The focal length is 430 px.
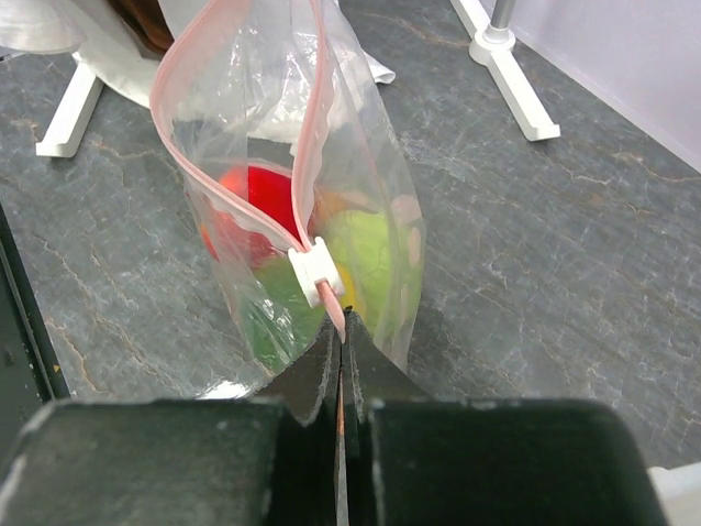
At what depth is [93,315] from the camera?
1.359ft

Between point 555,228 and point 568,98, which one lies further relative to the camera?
point 568,98

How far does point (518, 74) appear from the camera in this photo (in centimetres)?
56.1

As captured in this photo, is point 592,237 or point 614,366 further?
point 592,237

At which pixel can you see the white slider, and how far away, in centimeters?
(315, 272), 10.8 centimeters

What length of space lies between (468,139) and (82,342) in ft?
1.572

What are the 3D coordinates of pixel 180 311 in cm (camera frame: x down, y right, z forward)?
(4.8, -16.6, 41.7)

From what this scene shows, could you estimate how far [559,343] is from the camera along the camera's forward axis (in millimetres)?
408

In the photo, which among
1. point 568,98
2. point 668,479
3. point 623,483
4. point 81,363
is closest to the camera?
point 623,483

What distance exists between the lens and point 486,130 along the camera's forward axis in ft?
1.775

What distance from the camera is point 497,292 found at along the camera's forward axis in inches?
17.04

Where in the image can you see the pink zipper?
(318, 164)

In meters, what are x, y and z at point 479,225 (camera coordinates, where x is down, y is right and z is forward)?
(-0.042, 0.142, 0.472)

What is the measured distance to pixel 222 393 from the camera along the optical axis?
0.381m

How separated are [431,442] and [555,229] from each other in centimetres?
49.3

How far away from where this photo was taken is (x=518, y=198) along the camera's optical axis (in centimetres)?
49.0

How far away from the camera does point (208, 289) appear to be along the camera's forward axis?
429 millimetres

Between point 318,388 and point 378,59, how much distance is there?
1.988 ft

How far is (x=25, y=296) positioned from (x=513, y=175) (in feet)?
1.780
